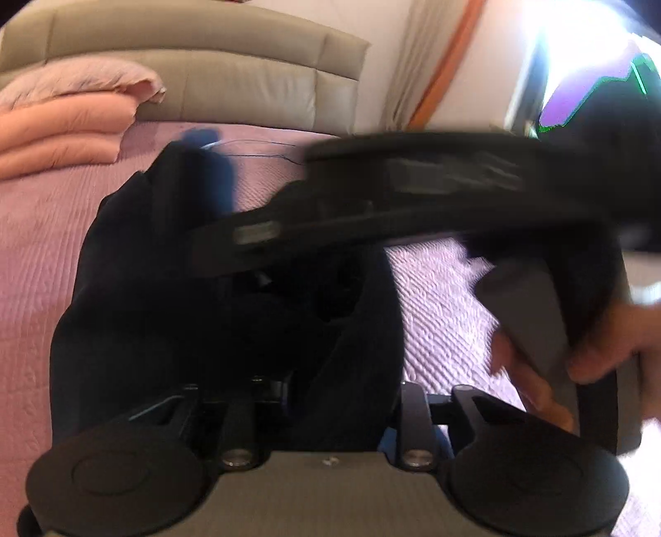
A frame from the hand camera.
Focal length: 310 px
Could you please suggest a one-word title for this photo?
Bedroom
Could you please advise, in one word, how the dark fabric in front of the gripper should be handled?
Gently
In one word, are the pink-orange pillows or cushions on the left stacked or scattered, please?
Stacked
Which of point 391,51 and point 153,68 is at the front, depth-wise?
point 153,68
Given 200 cm, is the beige padded headboard seen at 206,61 nearer the camera than that? Reply YES or NO.
YES
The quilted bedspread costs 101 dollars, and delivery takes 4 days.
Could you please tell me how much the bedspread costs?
The bedspread costs 101 dollars.
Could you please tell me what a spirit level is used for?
Checking whether a surface is level
